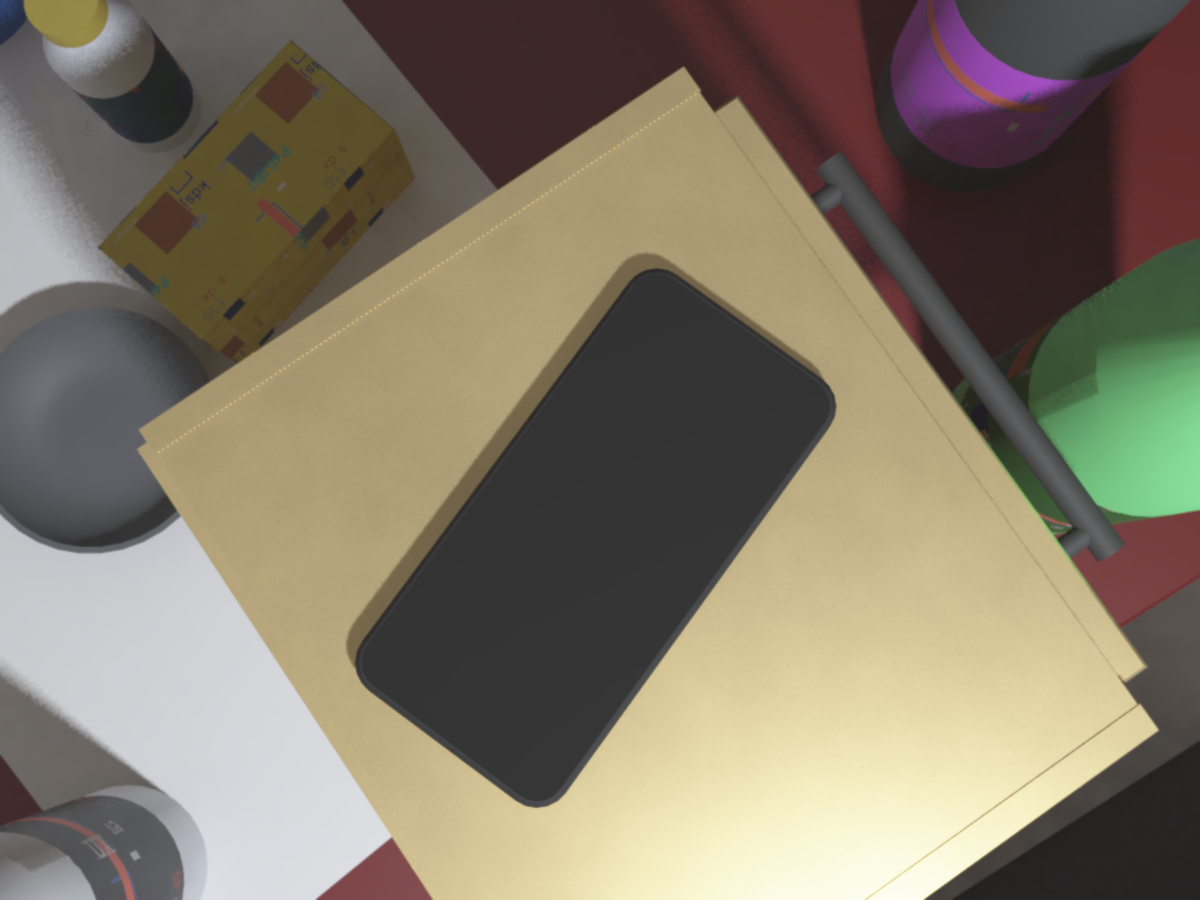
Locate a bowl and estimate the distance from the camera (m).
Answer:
(88, 427), 0.716 m

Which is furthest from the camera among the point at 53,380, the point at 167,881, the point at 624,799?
the point at 53,380

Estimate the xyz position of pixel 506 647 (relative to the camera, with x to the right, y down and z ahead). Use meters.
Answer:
(-0.026, 0.055, 0.415)

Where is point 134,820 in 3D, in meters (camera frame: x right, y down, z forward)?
(-0.198, 0.158, 0.637)

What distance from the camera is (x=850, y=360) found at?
43.3cm

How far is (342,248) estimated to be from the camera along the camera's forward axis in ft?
2.356

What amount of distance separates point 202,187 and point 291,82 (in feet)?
0.200

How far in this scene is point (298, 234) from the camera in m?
0.655

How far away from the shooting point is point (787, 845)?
418 mm

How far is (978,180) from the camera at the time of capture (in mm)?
715

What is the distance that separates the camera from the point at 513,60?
74.1cm

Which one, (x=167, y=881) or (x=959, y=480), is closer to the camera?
(x=959, y=480)

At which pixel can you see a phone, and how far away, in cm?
(595, 537), 41.9 cm

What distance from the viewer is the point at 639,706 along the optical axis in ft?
1.384

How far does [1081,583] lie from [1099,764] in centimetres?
5.2

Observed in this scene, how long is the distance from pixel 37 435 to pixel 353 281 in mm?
167

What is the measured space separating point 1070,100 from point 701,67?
200 mm

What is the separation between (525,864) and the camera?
41.7 cm

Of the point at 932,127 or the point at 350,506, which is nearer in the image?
the point at 350,506
